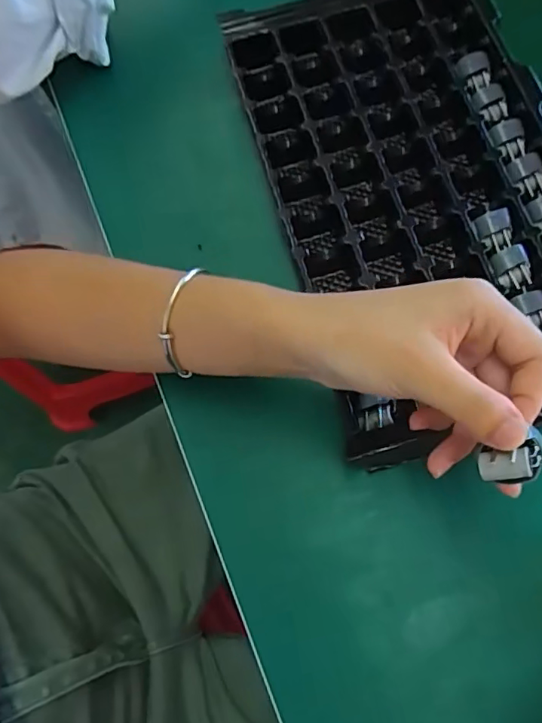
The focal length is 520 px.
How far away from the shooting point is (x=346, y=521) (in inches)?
12.12

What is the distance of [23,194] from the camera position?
66.2cm

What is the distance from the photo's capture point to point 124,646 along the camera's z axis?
397 mm

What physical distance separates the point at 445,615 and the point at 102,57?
0.479 metres

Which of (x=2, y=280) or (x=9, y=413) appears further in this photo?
(x=9, y=413)

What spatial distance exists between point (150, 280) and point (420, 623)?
0.249m

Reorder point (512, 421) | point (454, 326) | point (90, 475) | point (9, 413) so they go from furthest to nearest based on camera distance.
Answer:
point (9, 413), point (90, 475), point (454, 326), point (512, 421)

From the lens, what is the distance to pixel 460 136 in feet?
1.260

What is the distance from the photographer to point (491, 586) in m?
0.281

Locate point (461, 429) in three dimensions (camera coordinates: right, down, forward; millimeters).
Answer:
(99, 37, 253)

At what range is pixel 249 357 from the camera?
288 millimetres

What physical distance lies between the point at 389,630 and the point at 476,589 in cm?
5.7

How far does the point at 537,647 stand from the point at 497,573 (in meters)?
0.045

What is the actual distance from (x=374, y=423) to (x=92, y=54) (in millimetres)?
365

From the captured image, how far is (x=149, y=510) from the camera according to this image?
0.472 meters

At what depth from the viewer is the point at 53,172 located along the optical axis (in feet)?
2.079

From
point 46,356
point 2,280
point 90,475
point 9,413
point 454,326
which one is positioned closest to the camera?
point 454,326

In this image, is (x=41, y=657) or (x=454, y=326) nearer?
(x=454, y=326)

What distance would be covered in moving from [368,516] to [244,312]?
143 mm

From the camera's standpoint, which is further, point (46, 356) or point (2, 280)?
point (46, 356)

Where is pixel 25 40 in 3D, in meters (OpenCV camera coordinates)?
(-0.162, -0.213, 0.417)

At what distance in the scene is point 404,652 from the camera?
0.900ft

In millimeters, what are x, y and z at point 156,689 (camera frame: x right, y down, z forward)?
(-91, 274, 415)
